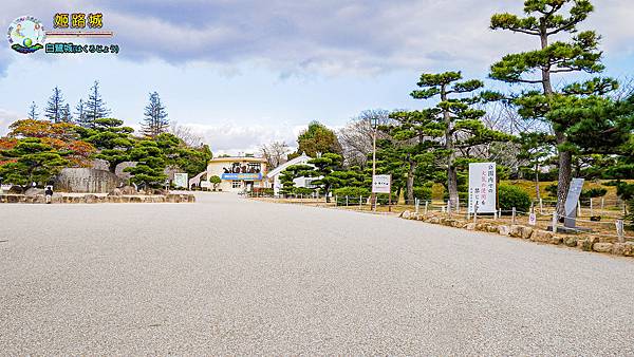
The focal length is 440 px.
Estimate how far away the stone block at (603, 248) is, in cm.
823.4
